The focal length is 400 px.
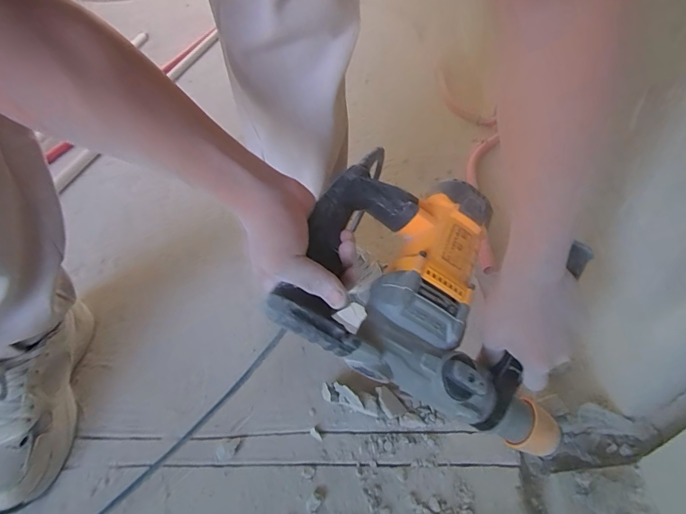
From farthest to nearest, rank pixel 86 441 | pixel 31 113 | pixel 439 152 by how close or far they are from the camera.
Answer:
pixel 439 152 → pixel 86 441 → pixel 31 113

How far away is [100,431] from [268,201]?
0.437 meters

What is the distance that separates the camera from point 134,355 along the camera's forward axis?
65.3cm

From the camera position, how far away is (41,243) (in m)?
0.486

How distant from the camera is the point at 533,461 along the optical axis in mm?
481

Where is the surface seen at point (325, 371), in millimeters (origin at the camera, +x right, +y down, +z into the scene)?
(-22, 166, 582)

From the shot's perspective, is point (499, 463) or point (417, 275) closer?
point (417, 275)

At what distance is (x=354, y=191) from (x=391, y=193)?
42 millimetres

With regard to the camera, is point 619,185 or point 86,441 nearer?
point 619,185

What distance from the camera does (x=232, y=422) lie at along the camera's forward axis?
21.73 inches

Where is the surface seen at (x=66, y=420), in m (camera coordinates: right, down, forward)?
(-0.360, 0.216, 0.568)

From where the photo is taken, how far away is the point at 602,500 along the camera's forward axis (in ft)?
1.381

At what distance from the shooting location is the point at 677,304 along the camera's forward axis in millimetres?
374

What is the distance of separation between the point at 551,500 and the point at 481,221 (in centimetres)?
34.4

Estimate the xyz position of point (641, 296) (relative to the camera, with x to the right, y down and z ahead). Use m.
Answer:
(0.344, 0.045, 0.425)

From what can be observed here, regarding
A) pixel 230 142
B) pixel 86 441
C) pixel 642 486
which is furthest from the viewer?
pixel 86 441

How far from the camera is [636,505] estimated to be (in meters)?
0.418

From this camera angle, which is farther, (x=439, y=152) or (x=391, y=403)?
(x=439, y=152)

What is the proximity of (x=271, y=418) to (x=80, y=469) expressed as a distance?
242 mm

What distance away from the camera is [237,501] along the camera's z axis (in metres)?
0.490

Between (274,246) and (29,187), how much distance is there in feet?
1.001

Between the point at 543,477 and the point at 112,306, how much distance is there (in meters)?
0.707

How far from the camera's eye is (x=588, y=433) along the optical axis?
1.597ft
